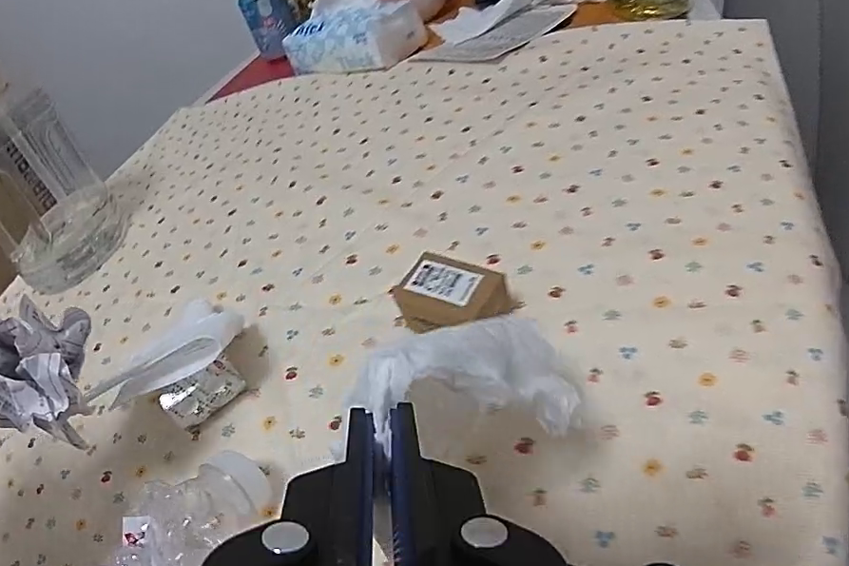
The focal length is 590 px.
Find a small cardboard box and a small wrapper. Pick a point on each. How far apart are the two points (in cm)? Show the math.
Small cardboard box: at (454, 289), depth ≈ 26.4 cm
Small wrapper: at (202, 395), depth ≈ 28.0 cm
Gap across the image ≈ 13.3 cm
Depth gap = 28.0 - 26.4 = 1.6 cm
Straight-line distance = √(gap across the image² + depth gap²) = √(13.3² + 1.6²) = 13.4 cm
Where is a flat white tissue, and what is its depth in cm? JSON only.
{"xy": [182, 346], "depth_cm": 27.0}
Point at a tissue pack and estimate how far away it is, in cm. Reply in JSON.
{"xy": [355, 37], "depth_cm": 56.8}
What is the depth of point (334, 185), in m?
0.430
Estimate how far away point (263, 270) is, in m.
0.383
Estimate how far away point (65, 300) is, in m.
0.466
